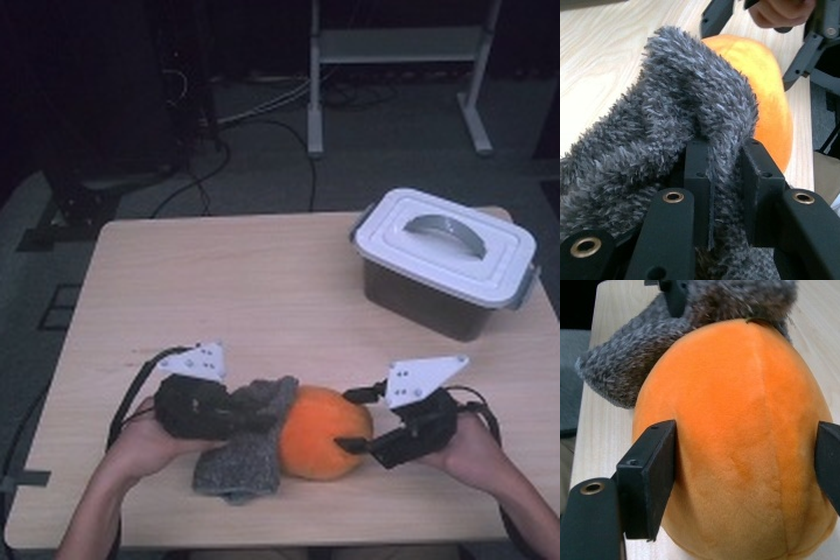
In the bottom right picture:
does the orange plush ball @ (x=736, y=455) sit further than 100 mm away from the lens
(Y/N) N
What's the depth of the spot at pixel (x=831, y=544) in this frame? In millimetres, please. 162 mm
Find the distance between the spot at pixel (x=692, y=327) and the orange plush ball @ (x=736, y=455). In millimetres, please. 87 mm
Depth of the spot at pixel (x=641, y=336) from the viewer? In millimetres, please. 151 mm
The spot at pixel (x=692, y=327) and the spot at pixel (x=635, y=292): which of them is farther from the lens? the spot at pixel (x=635, y=292)
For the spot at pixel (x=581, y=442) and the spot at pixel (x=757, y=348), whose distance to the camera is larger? the spot at pixel (x=581, y=442)
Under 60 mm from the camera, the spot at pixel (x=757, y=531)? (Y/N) N
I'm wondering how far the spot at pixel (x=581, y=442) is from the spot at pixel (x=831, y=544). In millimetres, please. 209 mm
